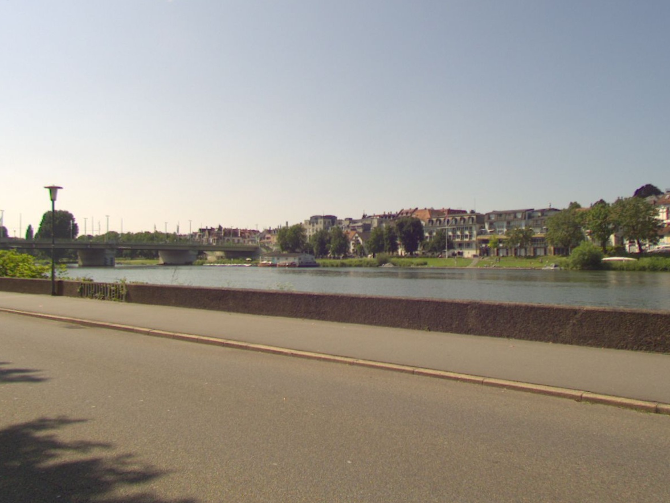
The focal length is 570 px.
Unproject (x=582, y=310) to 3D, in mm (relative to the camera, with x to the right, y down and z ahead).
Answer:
(3809, 876, 8838)

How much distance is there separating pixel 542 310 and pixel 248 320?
6.53m

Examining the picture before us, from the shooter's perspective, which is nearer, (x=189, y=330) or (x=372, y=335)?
(x=372, y=335)

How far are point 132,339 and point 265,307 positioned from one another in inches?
129

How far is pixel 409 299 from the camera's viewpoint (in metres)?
11.0

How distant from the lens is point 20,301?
758 inches

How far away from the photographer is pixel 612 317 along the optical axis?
28.1 ft

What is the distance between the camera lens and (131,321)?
43.7 feet

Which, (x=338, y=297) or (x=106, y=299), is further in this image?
(x=106, y=299)

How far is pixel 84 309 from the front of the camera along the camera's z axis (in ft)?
53.0

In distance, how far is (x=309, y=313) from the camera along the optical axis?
40.9ft

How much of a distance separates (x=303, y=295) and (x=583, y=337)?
5.92 m

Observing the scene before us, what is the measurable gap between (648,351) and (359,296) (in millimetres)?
5477

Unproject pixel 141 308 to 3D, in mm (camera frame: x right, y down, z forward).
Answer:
(-5653, 1599, 16544)

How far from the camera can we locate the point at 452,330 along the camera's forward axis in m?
10.3

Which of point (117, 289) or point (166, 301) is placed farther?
point (117, 289)

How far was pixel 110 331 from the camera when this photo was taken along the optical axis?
1228 cm

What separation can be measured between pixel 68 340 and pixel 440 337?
6.97 meters

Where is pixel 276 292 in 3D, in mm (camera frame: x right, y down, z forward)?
(-1403, 945, 13592)

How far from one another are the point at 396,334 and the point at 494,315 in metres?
1.78

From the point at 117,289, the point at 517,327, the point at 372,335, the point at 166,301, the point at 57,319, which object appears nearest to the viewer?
the point at 517,327

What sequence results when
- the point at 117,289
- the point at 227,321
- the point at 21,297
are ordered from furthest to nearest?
the point at 21,297 → the point at 117,289 → the point at 227,321

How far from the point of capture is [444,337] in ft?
32.8
